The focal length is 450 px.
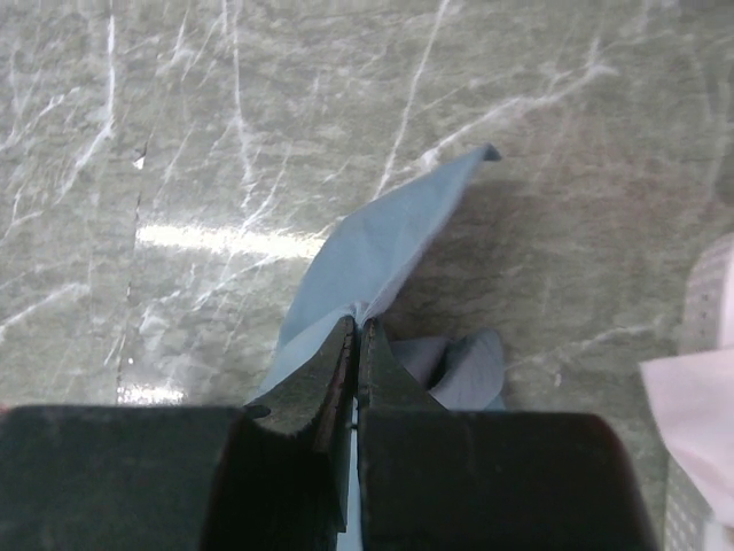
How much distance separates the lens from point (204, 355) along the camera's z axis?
1.149 feet

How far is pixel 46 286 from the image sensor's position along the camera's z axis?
0.367m

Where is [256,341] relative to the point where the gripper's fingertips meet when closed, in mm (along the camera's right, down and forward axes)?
(-87, 34, 197)

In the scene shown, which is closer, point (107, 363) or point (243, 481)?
point (243, 481)

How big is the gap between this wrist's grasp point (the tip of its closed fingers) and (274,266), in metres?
0.212

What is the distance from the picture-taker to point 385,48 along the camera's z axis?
0.344 metres

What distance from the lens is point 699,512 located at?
0.794 feet

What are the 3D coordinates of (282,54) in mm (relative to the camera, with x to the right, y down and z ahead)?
(-74, -172, 353)

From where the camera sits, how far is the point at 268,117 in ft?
1.155

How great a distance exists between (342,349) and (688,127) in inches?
13.16

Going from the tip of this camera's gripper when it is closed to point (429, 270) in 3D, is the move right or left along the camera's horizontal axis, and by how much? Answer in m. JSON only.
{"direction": "right", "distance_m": 0.045}

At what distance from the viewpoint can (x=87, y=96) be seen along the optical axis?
369mm

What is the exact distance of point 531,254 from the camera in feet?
1.074

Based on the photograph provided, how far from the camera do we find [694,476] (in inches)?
8.62

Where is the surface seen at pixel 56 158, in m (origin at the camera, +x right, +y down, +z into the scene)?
(-0.265, -0.095, 0.370)

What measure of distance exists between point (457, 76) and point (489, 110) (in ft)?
0.118

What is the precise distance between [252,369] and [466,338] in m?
0.163

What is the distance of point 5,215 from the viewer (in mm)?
373

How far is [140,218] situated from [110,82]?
0.118 m

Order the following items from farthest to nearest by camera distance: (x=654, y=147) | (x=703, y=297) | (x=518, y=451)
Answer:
(x=654, y=147) > (x=703, y=297) > (x=518, y=451)

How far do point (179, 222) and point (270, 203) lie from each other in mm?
75

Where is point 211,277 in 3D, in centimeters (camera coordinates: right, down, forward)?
(-12.9, 0.3, 35.2)

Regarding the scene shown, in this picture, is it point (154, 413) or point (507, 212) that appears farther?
point (507, 212)

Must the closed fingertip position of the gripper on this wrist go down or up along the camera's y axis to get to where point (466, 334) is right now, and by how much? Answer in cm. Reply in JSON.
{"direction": "down", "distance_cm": 2.6}

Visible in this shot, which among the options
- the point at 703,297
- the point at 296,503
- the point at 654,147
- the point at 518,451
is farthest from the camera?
the point at 654,147

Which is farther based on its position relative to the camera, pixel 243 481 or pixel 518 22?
pixel 518 22
